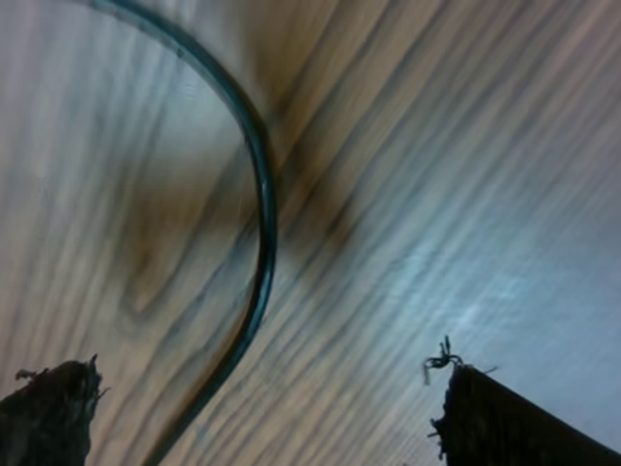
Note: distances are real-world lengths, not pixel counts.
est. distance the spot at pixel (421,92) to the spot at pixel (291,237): 52 mm
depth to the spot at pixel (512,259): 132 mm
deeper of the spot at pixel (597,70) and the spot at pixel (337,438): The spot at pixel (337,438)
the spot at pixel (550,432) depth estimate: 67 mm
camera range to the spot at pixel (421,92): 110 mm
